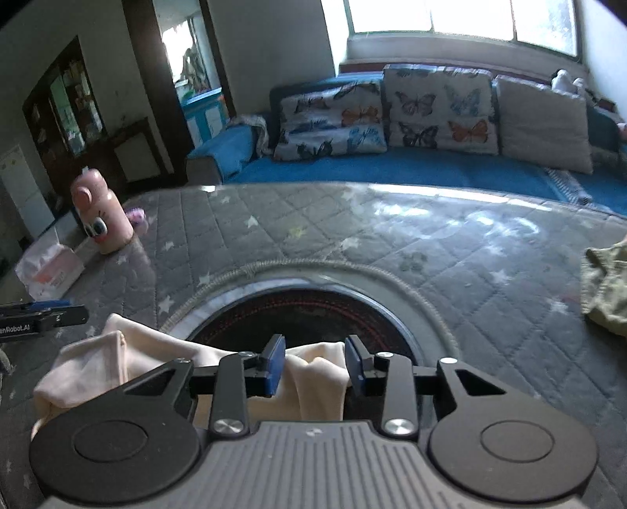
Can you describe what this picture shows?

A black and grey gripper with blue-tipped fingers is at a cream cloth on a round table with a grey quilted cover, with a blue sofa and patterned cushions by a window behind it.

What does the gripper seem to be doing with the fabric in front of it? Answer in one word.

Grasping

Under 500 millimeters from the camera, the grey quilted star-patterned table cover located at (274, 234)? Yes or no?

yes

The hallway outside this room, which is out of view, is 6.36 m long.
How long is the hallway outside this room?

The hallway is 6.36 m long.

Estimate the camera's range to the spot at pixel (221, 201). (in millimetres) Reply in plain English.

492 millimeters, roughly.

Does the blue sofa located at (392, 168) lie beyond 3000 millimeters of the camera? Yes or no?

no

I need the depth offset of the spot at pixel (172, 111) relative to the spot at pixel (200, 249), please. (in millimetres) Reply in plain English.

The spot at pixel (172, 111) sits 1717 millimeters further back.

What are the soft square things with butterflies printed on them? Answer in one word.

Cushions

